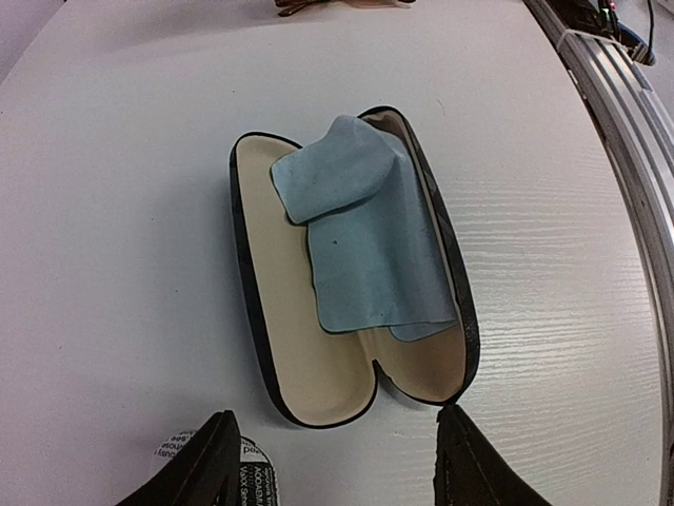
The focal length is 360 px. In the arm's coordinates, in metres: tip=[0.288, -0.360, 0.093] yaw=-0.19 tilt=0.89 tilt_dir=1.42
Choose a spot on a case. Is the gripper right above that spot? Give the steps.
Case: at (319, 373)
Where the gripper would land: (333, 423)
Error right in the image ≈ -0.008 m
Error up in the image ≈ 0.024 m
Image right, in the arm's axes = (cos(yaw), sin(yaw)) = (cos(-0.19), sin(-0.19)) = (0.982, -0.189)
Image up, in the arm's axes = (-sin(yaw), cos(yaw)) = (0.189, 0.982)
Move = error right × image right + error up × image up = -0.008 × (0.982, -0.189) + 0.024 × (0.189, 0.982) = (-0.003, 0.025) m
Target = tip + move = (0.288, -0.360) + (-0.003, 0.025) = (0.285, -0.335) m
Length of the move = √((-0.003)² + 0.025²) = 0.025 m
Lined up (within 0.02 m)? 0.025 ≥ 0.02, so no
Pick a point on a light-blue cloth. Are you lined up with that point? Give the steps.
Light-blue cloth: at (350, 185)
Where the gripper would land: (333, 423)
Error right in the image ≈ 0.010 m
Error up in the image ≈ 0.120 m
Image right, in the arm's axes = (cos(yaw), sin(yaw)) = (cos(-0.19), sin(-0.19)) = (0.982, -0.189)
Image up, in the arm's axes = (-sin(yaw), cos(yaw)) = (0.189, 0.982)
Move = error right × image right + error up × image up = 0.010 × (0.982, -0.189) + 0.120 × (0.189, 0.982) = (0.033, 0.116) m
Target = tip + move = (0.288, -0.360) + (0.033, 0.116) = (0.321, -0.244) m
Length of the move = √(0.033² + 0.116²) = 0.121 m
Lined up (within 0.02 m)? 0.121 ≥ 0.02, so no
